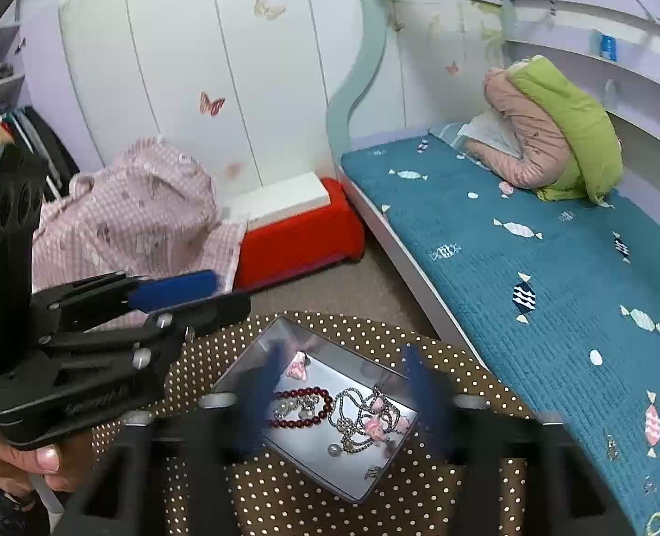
If I'm looking through this camera, how far away is the teal cover at [550, 274]?
(a) 60.4 cm
(b) 84.9 cm
a
Is point [355, 514] nearer than 8 cm to the camera or not?
(a) No
(b) Yes
a
distance from camera to point [196, 71]?
(a) 193.3 cm
(b) 92.9 cm
b
How much distance separates the camera from the pink bunny charm at [295, 368]?
(a) 26.8 cm
(b) 14.7 cm
a
